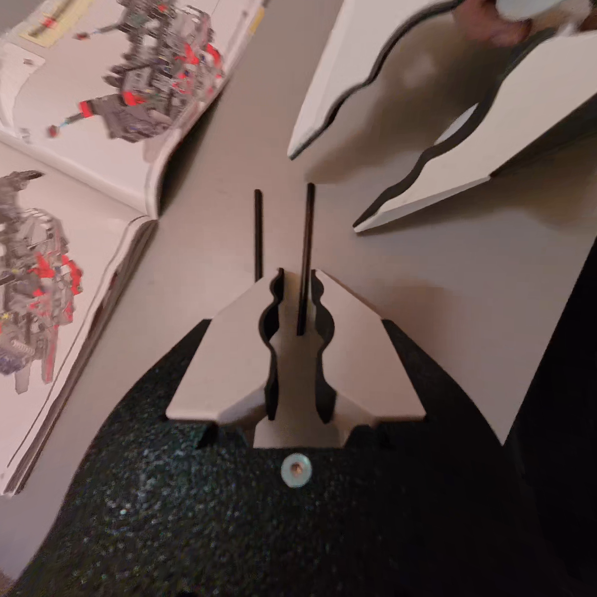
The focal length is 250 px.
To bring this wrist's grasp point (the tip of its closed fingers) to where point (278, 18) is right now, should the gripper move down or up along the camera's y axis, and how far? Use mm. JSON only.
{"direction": "up", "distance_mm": 166}

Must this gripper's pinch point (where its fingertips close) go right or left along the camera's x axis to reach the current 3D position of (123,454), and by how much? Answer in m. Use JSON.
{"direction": "left", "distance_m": 0.039}

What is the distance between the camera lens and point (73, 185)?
0.15 metres

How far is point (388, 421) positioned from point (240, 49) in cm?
22.4

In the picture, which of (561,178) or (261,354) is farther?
(561,178)

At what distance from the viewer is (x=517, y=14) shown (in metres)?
0.10

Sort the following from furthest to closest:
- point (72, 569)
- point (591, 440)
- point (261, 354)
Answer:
1. point (591, 440)
2. point (261, 354)
3. point (72, 569)

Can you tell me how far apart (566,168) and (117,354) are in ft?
1.00

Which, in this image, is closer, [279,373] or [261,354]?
[261,354]

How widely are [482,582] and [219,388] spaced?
6.2 centimetres

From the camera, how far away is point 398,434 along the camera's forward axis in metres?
0.06

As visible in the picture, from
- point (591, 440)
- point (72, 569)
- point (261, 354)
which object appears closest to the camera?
point (72, 569)

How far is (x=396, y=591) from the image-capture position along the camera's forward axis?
0.04 metres

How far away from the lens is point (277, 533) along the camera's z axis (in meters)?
0.04

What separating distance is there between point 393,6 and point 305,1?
0.13m

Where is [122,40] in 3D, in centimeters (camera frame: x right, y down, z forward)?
(-11.2, -16.4, 16.0)

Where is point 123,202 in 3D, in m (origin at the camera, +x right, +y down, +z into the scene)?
(-0.112, -0.062, 0.161)

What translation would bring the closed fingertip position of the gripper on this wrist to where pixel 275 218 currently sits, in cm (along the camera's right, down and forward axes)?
(-1.5, -3.7, 0.8)

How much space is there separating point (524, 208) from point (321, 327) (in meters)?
0.15

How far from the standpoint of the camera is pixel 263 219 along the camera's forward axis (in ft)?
0.53

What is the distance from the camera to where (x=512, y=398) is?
15.3 centimetres

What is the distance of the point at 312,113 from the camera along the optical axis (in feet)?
0.36

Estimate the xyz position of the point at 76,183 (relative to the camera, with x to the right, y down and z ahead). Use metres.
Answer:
(-0.139, -0.072, 0.157)

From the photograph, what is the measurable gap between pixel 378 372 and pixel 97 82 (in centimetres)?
22.4

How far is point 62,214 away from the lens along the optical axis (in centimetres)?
15.0

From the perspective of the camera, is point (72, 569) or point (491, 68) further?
point (491, 68)

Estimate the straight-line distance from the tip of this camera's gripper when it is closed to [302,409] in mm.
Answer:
84
